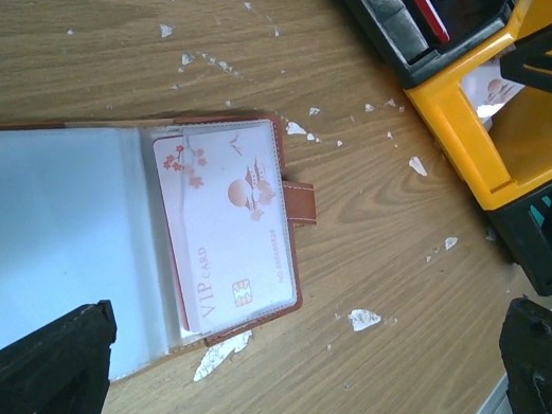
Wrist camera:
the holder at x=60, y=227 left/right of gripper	Left.
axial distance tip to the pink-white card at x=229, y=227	91 millimeters.
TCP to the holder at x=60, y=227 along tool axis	54 millimeters.
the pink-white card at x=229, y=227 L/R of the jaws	Left.
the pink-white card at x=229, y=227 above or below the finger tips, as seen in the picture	Above.
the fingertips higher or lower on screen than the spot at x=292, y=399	Higher.
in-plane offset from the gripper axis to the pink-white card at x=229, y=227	Left by 34 millimeters; down by 30 millimeters.
